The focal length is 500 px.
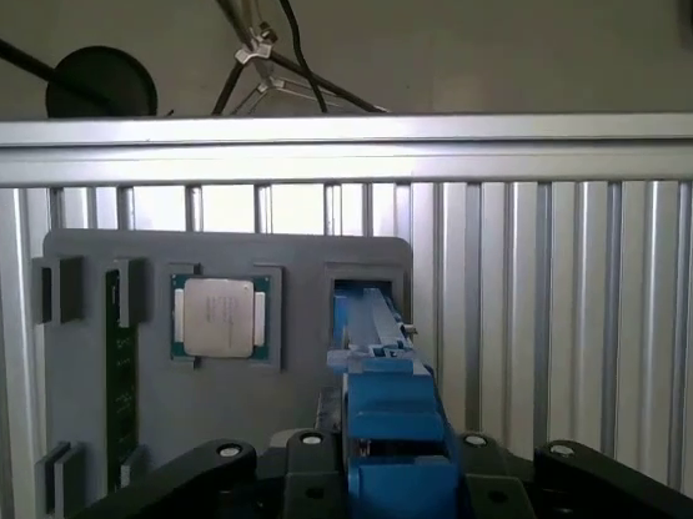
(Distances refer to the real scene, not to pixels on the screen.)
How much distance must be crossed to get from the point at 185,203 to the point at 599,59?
1119mm

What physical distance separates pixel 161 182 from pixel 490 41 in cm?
100.8

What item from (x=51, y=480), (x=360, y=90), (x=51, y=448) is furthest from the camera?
(x=360, y=90)

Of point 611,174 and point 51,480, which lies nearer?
point 51,480

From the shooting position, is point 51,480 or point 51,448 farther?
point 51,448

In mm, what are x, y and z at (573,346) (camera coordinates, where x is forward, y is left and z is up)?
(288, -131, -50)

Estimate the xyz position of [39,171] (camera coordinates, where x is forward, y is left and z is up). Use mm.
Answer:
(272, 174, 50)

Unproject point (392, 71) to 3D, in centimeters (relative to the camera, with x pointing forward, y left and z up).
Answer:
(107.7, -10.1, 41.0)

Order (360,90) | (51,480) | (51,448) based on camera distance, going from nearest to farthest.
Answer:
1. (51,480)
2. (51,448)
3. (360,90)

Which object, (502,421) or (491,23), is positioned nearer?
(502,421)

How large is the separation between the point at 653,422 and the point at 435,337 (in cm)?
13.8

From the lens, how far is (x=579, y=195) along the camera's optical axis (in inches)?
11.22

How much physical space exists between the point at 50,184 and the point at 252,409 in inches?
6.73

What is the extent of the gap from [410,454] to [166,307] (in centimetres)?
19.4

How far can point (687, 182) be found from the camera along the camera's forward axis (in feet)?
0.95

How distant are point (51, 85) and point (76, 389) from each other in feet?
3.21

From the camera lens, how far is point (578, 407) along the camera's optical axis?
0.29 metres

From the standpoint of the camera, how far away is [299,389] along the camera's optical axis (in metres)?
0.27

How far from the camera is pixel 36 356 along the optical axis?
0.906 ft

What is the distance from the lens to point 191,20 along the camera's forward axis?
1.06 meters

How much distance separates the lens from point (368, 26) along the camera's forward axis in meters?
1.07

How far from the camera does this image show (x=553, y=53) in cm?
108.7

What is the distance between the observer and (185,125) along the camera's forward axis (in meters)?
0.27
